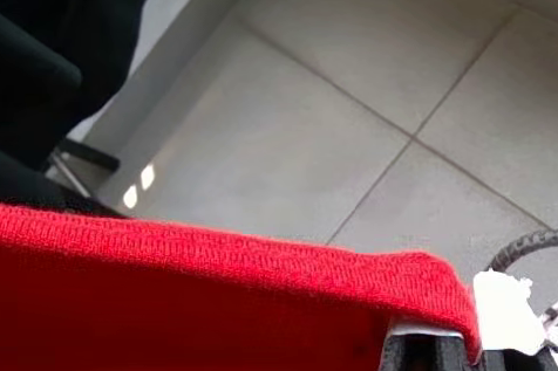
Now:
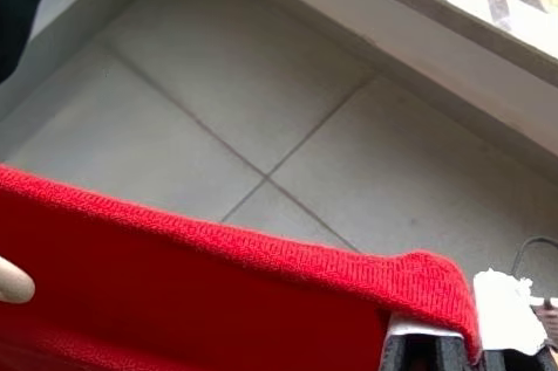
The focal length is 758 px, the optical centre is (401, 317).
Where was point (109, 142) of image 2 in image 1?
[252, 120]
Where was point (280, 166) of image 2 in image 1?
[426, 124]
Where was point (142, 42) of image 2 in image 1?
[273, 13]
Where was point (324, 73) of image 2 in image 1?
[462, 16]
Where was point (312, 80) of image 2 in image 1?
[450, 25]
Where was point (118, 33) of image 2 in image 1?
[250, 7]
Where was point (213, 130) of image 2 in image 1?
[353, 94]
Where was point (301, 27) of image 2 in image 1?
out of view
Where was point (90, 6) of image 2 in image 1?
out of view
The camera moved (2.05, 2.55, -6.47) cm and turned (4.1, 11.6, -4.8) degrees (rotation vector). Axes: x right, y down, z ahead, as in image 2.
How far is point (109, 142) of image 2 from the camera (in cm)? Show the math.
In image 1: (252, 120)
Lens distortion: small
With the camera's turn undone = (252, 120) rotated by (-4.1, -11.6, 4.8) degrees = (104, 148)
Parallax in y = 148 - 142 = 6 px, too small to triangulate
Estimated depth ≈ 137.3 cm
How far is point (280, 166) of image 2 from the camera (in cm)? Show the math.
In image 1: (426, 124)
Lens distortion: small
With the camera's turn undone = (426, 124) rotated by (-4.1, -11.6, 4.8) degrees = (286, 175)
Parallax in y = 175 - 166 = 9 px, too small to triangulate
Estimated depth ≈ 121.5 cm
